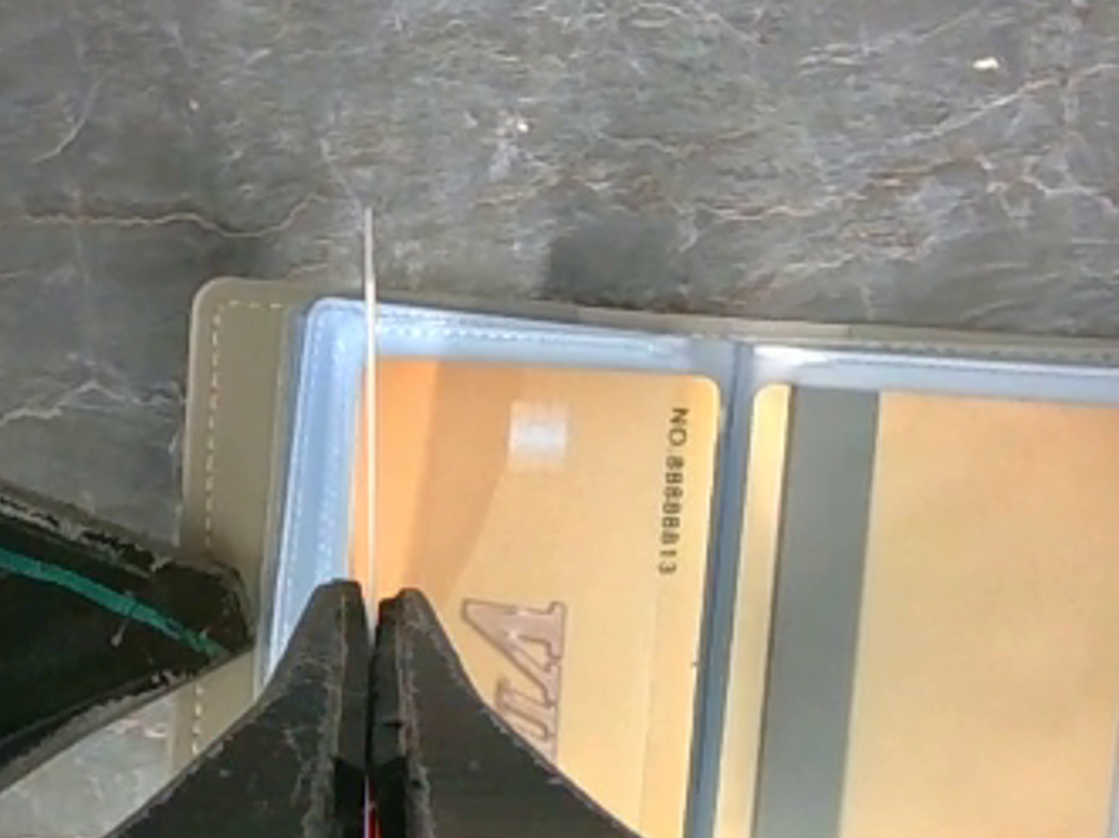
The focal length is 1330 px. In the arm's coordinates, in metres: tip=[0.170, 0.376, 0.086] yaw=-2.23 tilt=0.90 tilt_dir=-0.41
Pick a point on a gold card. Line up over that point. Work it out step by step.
Gold card: at (542, 488)
Where the gripper would land: (474, 579)
Error right in the image ≈ 0.010 m
Error up in the image ≈ 0.013 m
Image right, in the arm's axes = (cos(yaw), sin(yaw)) = (cos(-2.23), sin(-2.23)) = (-0.612, -0.790)
Image up, in the arm's axes = (-sin(yaw), cos(yaw)) = (0.790, -0.612)
Move = error right × image right + error up × image up = 0.010 × (-0.612, -0.790) + 0.013 × (0.790, -0.612) = (0.004, -0.016) m
Target = tip + move = (0.170, 0.376) + (0.004, -0.016) = (0.174, 0.360) m
Distance to move = √(0.004² + (-0.016)²) = 0.016 m
Already lined up (within 0.02 m)? 0.016 < 0.02, so yes
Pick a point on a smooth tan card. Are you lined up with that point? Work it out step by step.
Smooth tan card: at (1009, 505)
Where the gripper would land: (474, 579)
Error right in the image ≈ 0.076 m
Error up in the image ≈ 0.010 m
Image right, in the arm's axes = (cos(yaw), sin(yaw)) = (cos(-2.23), sin(-2.23)) = (-0.612, -0.790)
Image up, in the arm's axes = (-sin(yaw), cos(yaw)) = (0.790, -0.612)
Move = error right × image right + error up × image up = 0.076 × (-0.612, -0.790) + 0.010 × (0.790, -0.612) = (-0.039, -0.066) m
Target = tip + move = (0.170, 0.376) + (-0.039, -0.066) = (0.131, 0.310) m
Distance to move = √((-0.039)² + (-0.066)²) = 0.077 m
Lined up (within 0.02 m)? 0.077 ≥ 0.02, so no
